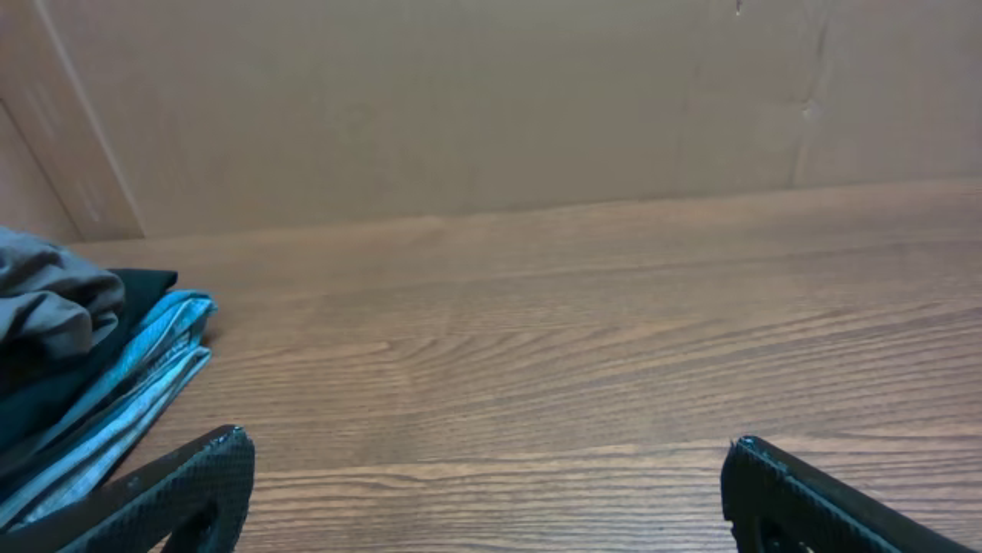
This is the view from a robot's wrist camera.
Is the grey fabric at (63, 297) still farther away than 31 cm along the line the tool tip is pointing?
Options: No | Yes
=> No
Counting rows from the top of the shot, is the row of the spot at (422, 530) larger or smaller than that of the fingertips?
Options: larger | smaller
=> larger
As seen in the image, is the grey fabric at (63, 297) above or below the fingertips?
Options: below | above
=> above
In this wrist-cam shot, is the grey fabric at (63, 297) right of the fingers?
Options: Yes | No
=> No
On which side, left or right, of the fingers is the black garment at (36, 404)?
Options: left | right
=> left
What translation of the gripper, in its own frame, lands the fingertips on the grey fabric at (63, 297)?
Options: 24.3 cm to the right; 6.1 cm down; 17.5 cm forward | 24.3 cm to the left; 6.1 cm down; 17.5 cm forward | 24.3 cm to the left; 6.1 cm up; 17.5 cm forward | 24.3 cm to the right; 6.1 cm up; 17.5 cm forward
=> 24.3 cm to the left; 6.1 cm down; 17.5 cm forward
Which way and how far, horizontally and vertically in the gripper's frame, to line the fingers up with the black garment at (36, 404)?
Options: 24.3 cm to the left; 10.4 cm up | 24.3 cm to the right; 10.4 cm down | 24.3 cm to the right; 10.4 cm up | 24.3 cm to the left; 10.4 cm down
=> 24.3 cm to the left; 10.4 cm down
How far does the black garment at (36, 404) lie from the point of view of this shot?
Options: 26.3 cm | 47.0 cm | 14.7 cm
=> 26.3 cm
